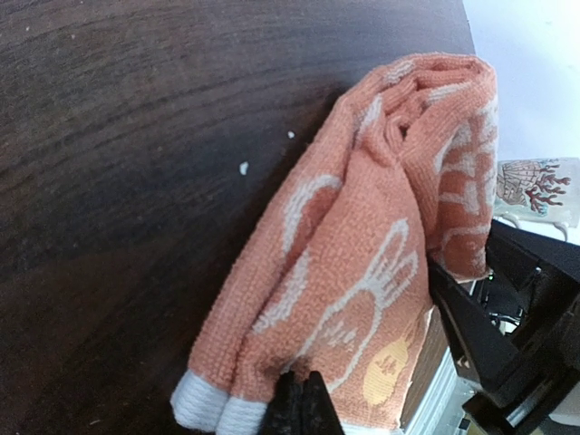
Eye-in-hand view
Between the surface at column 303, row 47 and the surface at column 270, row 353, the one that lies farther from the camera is the surface at column 303, row 47.
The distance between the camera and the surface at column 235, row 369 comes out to 69 millimetres.
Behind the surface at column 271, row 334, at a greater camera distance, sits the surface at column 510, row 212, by 256 millimetres.
